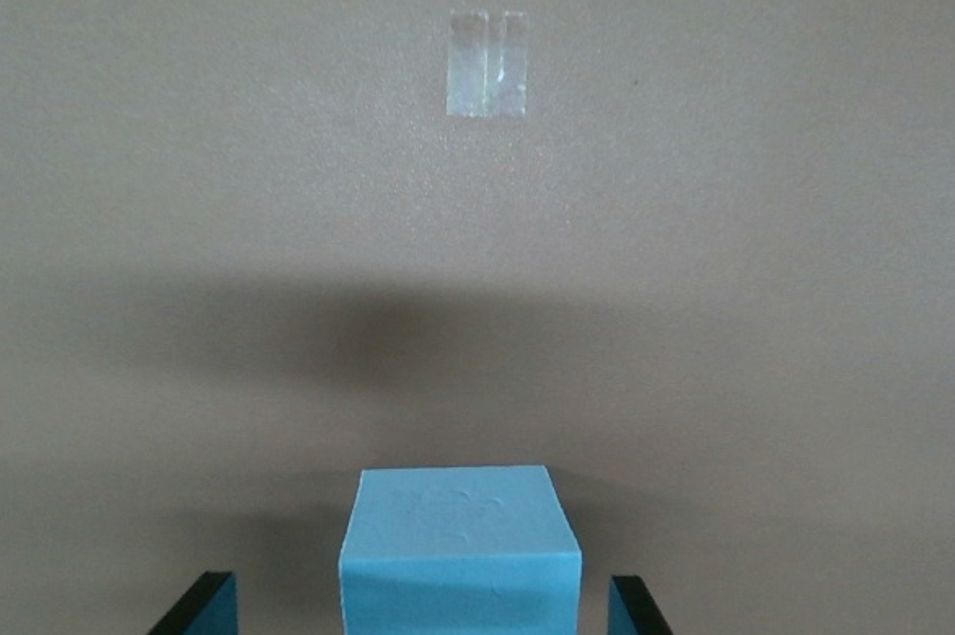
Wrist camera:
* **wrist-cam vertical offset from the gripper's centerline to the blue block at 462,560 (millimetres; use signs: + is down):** -13
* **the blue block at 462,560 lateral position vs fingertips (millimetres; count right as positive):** +10
